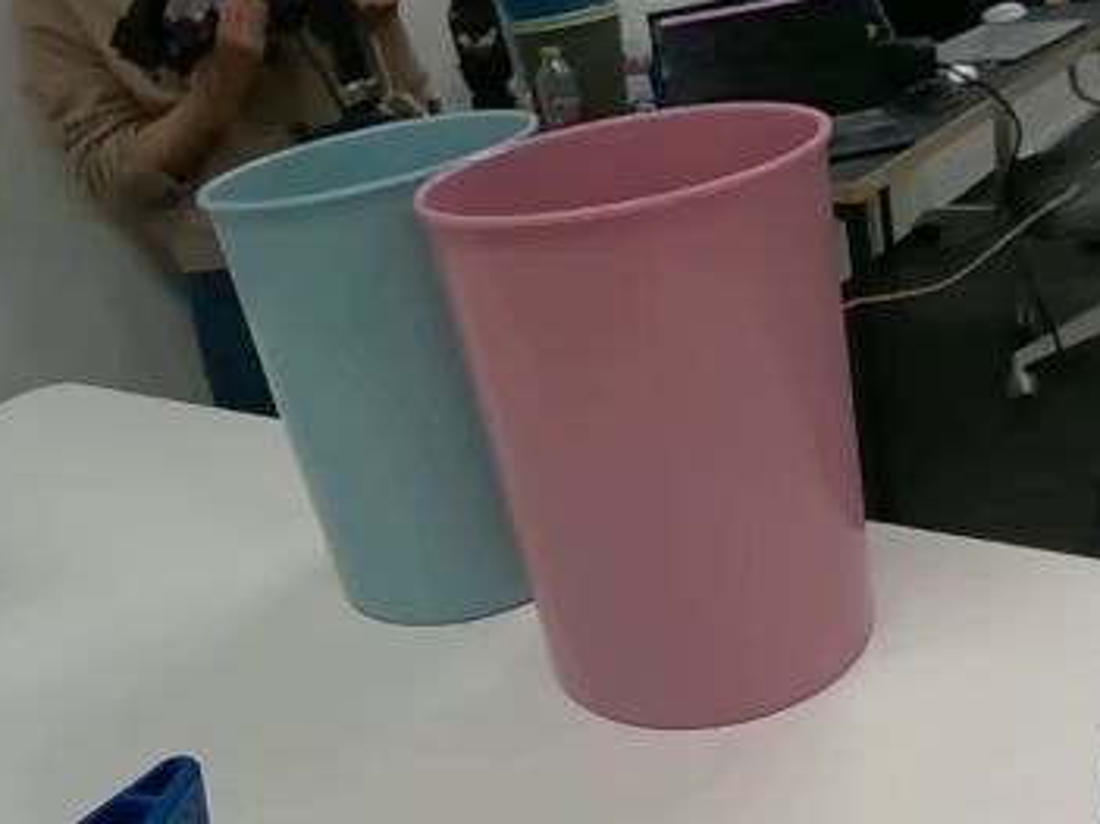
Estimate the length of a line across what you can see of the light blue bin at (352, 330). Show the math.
True size ≈ 24.4 cm
Edge pixels: (368, 130), (368, 612)
Size in pixels = 612 - 130 = 482 px
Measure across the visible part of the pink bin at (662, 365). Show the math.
True size ≈ 26.3 cm
Edge pixels: (617, 121), (693, 724)
Size in pixels = sqrt((693 - 617)^2 + (724 - 121)^2) = 608 px
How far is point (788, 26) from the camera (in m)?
1.573
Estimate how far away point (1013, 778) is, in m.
0.435
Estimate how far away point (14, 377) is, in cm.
155.0
